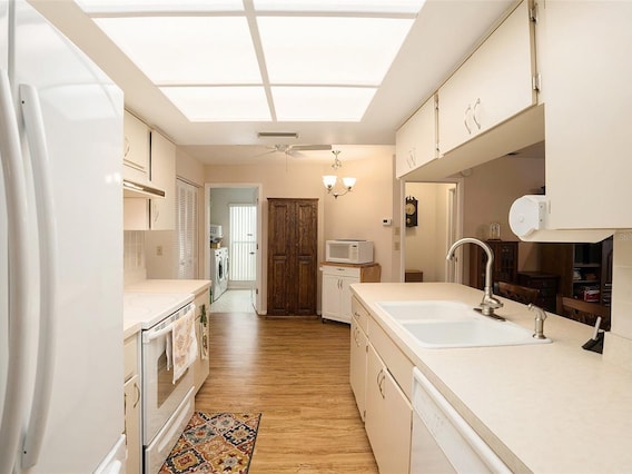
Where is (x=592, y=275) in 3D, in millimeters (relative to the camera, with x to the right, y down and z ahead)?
(3273, 455, 3954)

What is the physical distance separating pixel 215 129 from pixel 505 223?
12.4 ft

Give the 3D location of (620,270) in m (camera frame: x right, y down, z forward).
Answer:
(0.97, 0.11, 1.07)

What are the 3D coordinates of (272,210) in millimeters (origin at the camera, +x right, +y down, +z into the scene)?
(-661, -388, 4718)

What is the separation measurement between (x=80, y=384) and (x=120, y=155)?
0.68 metres

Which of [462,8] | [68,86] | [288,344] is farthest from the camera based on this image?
[288,344]

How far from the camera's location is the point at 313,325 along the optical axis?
14.7 feet

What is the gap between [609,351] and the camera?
3.43ft

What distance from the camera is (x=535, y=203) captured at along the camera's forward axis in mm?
1003

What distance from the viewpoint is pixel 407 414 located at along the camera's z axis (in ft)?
3.99

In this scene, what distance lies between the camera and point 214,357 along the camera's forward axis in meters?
3.27

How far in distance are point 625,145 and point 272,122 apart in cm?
203

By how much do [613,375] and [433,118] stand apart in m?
1.41

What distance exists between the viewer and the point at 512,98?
1.18 m

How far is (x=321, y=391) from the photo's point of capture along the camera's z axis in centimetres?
264

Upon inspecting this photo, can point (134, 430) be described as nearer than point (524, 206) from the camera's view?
No

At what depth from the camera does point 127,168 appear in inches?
76.4

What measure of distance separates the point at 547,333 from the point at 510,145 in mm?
864

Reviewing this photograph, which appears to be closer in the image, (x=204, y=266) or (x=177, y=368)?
(x=177, y=368)

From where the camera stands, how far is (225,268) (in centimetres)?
682

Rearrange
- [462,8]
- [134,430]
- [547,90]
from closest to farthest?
[547,90]
[462,8]
[134,430]

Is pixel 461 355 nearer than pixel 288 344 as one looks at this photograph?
Yes

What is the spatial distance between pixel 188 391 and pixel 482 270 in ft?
11.2
